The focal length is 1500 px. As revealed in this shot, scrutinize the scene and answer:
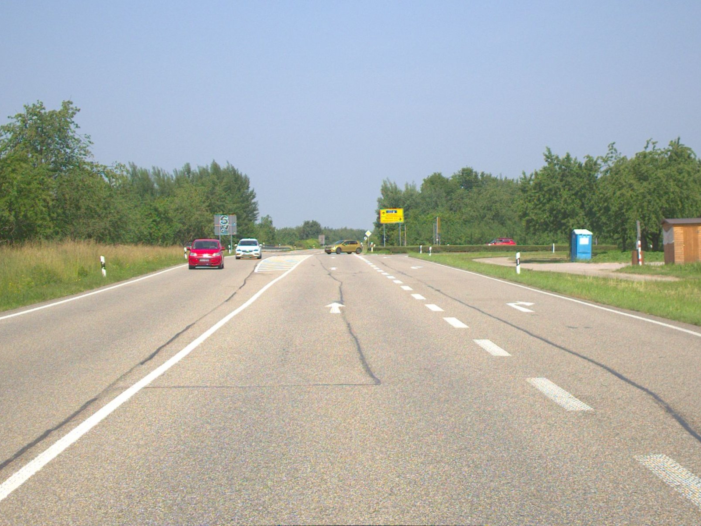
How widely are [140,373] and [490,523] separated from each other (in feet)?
32.4

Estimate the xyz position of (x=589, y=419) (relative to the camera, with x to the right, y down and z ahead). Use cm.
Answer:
(206, 134, 1290)

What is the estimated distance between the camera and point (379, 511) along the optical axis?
28.1ft

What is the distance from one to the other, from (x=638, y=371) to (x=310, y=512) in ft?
31.3

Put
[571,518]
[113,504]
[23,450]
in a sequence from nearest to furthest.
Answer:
[571,518] < [113,504] < [23,450]

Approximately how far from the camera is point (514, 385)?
1585 centimetres

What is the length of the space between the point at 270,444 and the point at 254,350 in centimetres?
959

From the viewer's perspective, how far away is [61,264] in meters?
54.9

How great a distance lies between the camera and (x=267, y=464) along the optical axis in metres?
10.4

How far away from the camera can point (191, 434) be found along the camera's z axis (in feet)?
39.6

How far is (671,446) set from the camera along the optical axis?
37.0 feet

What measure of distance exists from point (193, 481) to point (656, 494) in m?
2.93

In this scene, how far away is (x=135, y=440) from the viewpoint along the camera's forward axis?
11.7 m

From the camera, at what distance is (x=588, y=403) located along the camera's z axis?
46.6ft

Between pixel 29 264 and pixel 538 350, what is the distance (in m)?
31.9

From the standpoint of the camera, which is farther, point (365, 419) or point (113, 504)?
point (365, 419)

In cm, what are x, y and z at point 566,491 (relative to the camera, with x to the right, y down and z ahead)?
(134, 140, 929)

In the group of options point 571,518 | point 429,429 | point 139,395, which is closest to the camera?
point 571,518

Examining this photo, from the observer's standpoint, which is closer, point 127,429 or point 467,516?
point 467,516

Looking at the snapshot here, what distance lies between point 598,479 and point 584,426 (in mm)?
2744

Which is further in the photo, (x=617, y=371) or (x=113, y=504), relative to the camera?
(x=617, y=371)

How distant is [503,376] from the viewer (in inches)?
669

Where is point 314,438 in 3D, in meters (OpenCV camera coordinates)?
(-0.29, 1.37, 11.80)
